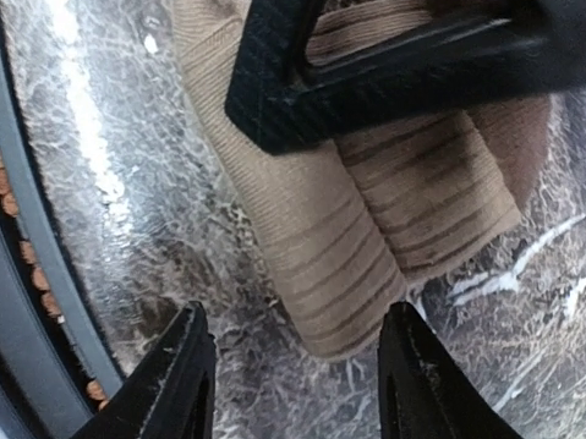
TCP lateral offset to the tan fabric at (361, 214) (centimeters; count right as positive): 1.5
